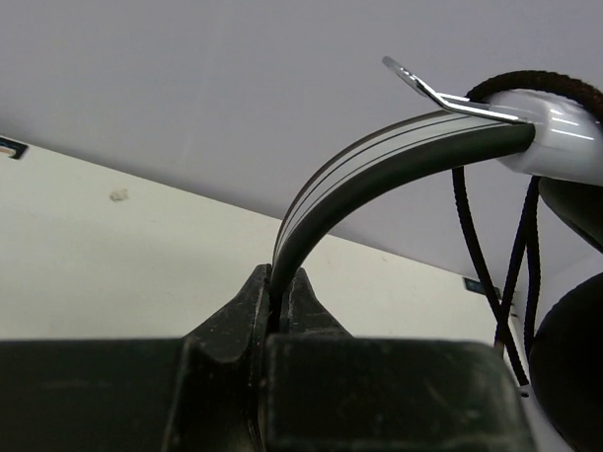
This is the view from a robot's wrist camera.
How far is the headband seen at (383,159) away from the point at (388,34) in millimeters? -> 446 mm
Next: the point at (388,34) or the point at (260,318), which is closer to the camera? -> the point at (260,318)
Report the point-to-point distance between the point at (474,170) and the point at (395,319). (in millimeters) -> 295 mm
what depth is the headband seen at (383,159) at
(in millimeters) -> 99 mm
